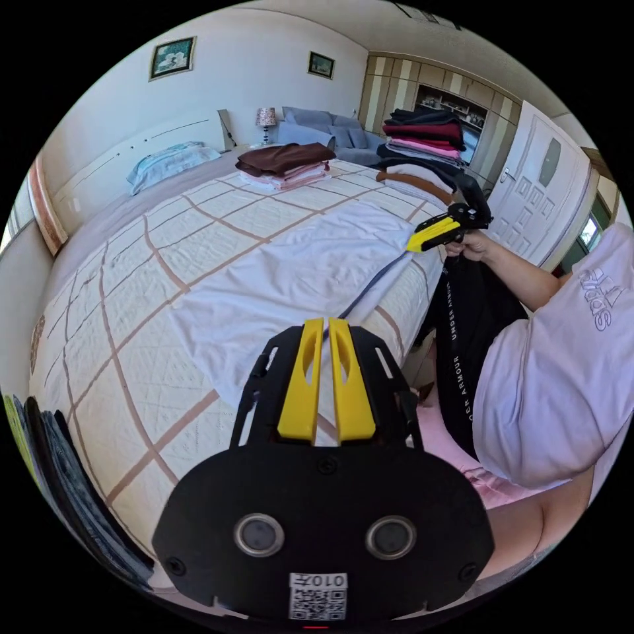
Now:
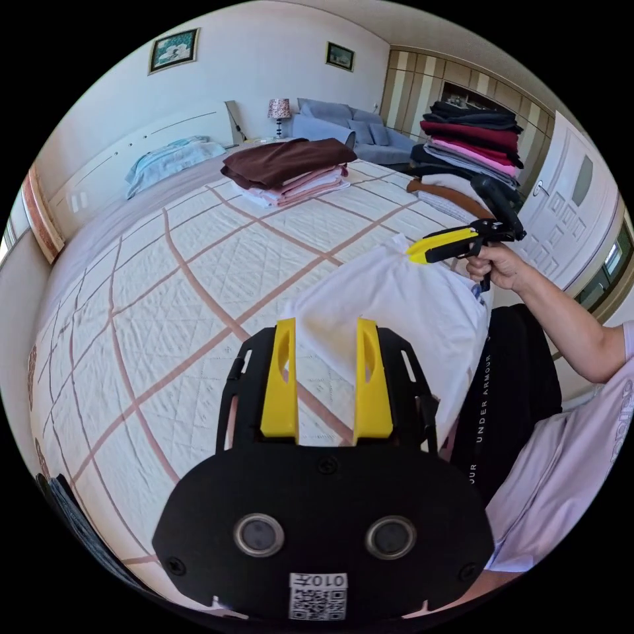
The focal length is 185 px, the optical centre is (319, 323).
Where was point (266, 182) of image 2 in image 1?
[276, 170]
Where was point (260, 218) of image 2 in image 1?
[270, 195]
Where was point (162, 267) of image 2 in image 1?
[198, 222]
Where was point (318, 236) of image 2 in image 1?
[311, 203]
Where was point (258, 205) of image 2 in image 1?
[265, 189]
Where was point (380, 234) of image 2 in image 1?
[355, 202]
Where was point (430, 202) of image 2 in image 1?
[394, 187]
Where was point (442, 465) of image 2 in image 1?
on the gripper
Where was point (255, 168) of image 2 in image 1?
[265, 161]
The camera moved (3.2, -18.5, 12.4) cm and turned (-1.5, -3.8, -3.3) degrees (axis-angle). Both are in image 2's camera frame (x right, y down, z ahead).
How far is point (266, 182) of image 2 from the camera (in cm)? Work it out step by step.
Same point in image 1: (276, 170)
Lens distortion: too large to triangulate
Estimated depth: about 29.4 cm
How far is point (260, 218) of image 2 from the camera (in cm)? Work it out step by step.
Same point in image 1: (270, 195)
Lens distortion: too large to triangulate
Estimated depth: about 35.7 cm
